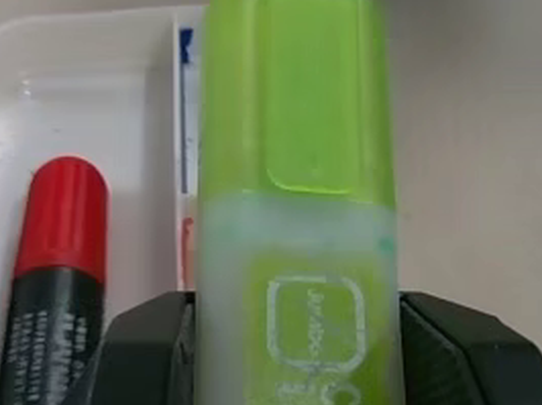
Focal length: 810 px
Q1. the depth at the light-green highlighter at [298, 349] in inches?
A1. Roughly 3.4 in

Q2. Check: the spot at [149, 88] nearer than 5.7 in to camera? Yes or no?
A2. No

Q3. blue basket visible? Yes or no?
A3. No

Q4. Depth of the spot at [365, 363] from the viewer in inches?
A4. Roughly 3.4 in

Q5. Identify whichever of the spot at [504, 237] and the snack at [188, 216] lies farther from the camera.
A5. No snack in this image

